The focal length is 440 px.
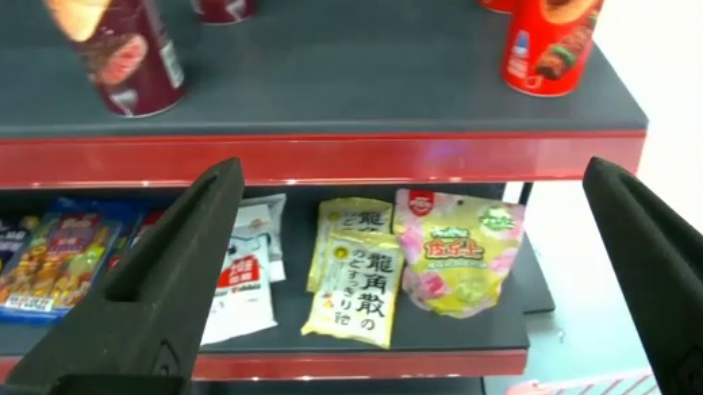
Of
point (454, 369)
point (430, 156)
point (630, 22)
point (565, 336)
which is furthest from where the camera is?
point (630, 22)

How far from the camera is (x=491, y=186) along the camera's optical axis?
59.9 cm

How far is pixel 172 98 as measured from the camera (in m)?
0.37

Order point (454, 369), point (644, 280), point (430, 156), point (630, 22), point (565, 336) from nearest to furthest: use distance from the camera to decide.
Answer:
1. point (644, 280)
2. point (430, 156)
3. point (454, 369)
4. point (565, 336)
5. point (630, 22)

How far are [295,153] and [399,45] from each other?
165 mm

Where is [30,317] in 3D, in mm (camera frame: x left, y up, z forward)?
(487, -182, 711)

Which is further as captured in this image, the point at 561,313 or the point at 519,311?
the point at 561,313

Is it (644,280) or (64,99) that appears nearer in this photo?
(644,280)

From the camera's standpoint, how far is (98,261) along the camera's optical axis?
75.3cm

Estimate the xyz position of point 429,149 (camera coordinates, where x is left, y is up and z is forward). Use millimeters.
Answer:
(-61, 37, 345)

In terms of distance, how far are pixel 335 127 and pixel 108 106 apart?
181 mm

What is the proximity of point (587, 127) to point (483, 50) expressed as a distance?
5.08 inches

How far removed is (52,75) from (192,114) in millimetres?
167

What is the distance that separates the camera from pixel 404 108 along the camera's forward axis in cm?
35.3

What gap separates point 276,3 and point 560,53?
1.054ft

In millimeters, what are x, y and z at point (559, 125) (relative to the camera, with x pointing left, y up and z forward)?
(-161, 56, 336)

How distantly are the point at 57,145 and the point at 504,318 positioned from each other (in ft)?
1.98

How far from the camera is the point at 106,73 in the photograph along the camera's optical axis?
0.33 meters

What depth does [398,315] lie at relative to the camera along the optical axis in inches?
26.90

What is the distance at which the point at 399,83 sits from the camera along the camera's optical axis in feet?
1.25

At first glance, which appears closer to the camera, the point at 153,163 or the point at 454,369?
the point at 153,163

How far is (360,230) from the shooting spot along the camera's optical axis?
0.76 metres

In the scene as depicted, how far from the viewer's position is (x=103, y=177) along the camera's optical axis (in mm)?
362
